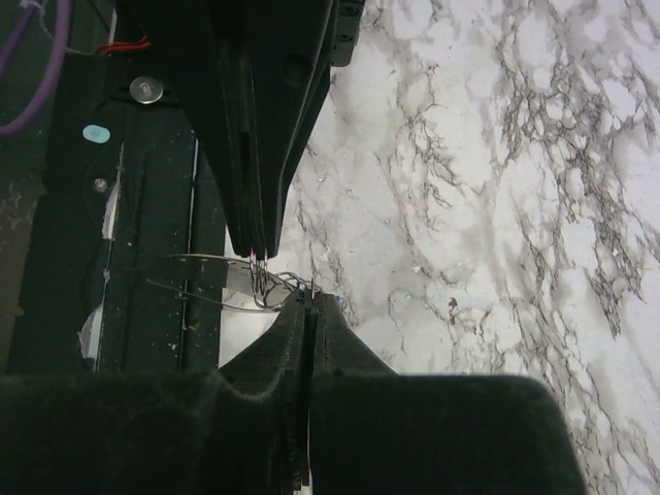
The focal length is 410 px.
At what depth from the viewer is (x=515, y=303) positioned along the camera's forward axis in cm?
38.6

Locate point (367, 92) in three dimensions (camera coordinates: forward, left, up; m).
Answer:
(0.425, -0.036, 0.167)

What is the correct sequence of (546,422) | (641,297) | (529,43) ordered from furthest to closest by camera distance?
(529,43), (641,297), (546,422)

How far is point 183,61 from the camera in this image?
10.3 cm

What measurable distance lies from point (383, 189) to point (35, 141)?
316mm

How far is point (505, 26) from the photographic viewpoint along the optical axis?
0.486 metres

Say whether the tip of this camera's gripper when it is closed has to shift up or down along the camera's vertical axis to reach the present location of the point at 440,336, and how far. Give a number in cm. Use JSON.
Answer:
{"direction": "down", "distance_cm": 5.8}

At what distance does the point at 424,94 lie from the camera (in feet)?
1.433

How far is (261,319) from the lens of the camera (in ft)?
1.128

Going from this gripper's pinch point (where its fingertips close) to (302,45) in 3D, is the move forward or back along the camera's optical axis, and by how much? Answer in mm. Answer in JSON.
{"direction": "back", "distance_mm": 50}

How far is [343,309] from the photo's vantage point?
357 millimetres

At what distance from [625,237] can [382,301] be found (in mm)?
284

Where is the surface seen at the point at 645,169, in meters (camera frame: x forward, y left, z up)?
(0.460, -0.359, 0.093)

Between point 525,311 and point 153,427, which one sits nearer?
point 153,427

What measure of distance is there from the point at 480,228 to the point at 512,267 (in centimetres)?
4.9

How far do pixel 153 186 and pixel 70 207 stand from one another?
69 mm

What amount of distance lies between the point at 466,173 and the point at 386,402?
0.419 metres

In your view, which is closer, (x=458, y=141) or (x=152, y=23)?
(x=152, y=23)

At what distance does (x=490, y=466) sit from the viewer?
28 mm

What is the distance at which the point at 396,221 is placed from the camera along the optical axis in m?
0.389

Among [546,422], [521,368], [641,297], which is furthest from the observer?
[641,297]

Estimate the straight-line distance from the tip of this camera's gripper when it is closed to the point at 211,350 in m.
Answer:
0.215

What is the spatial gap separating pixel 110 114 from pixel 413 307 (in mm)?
329

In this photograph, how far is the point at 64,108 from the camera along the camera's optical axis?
363 mm

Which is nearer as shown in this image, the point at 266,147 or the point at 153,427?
the point at 153,427

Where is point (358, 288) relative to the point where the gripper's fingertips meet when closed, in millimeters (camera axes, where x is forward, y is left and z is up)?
(216, -28, -14)

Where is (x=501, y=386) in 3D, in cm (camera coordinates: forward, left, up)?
(3.2, -1.3, -1.1)
